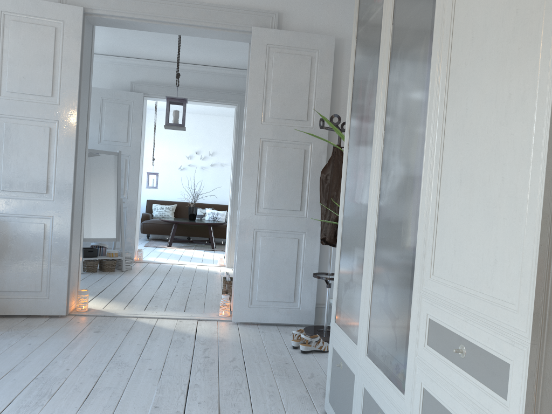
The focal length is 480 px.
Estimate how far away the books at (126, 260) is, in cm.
607.3
